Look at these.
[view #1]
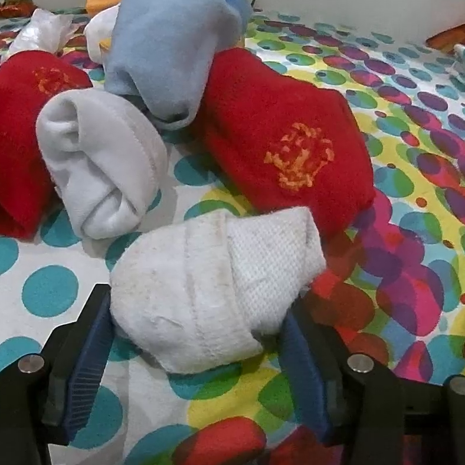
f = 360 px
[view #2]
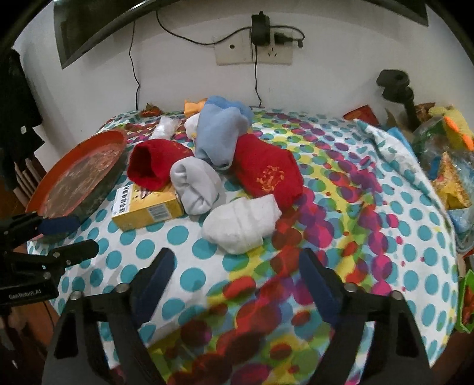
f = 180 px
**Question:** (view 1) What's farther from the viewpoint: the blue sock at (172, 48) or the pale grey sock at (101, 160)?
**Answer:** the blue sock

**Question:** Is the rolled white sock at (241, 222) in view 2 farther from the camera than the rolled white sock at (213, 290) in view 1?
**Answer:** yep

